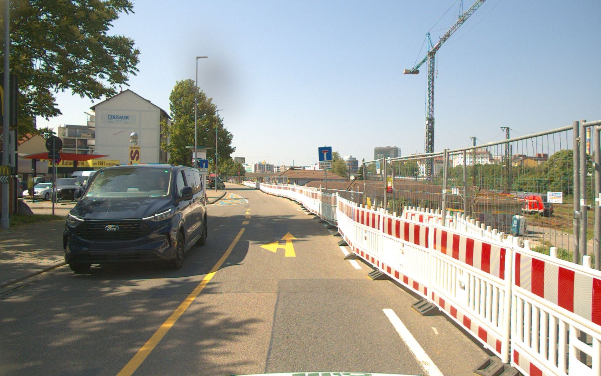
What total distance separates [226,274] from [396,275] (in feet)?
9.94

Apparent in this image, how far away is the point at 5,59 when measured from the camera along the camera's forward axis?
1458 cm

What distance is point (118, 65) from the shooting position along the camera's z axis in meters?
19.5

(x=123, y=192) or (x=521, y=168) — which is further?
(x=123, y=192)

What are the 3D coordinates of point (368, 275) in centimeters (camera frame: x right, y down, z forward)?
(107, 146, 855)

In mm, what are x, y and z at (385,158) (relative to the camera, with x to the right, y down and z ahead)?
(1686, -531, 10678)

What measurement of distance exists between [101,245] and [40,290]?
124 cm

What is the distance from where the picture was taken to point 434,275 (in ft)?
20.6

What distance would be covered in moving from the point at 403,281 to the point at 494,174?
2.35 metres

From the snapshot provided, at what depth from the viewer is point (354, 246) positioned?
10766 millimetres

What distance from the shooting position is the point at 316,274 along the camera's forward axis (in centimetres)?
871

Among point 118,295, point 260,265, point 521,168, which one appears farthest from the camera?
point 260,265

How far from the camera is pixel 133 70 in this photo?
1938cm

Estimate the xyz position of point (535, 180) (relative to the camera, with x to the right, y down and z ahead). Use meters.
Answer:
(2.13, -0.04, 4.69)

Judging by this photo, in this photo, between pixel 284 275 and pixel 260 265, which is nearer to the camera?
pixel 284 275

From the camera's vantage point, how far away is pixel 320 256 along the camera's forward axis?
1092 centimetres

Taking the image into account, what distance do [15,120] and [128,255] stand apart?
32.1 ft

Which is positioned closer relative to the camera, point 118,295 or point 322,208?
point 118,295

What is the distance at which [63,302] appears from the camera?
6822 mm

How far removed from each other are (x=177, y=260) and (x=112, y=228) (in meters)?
1.33

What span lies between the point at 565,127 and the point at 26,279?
836cm

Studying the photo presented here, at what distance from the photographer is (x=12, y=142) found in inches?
577

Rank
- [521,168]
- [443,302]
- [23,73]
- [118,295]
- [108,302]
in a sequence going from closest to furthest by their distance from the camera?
[521,168] < [443,302] < [108,302] < [118,295] < [23,73]
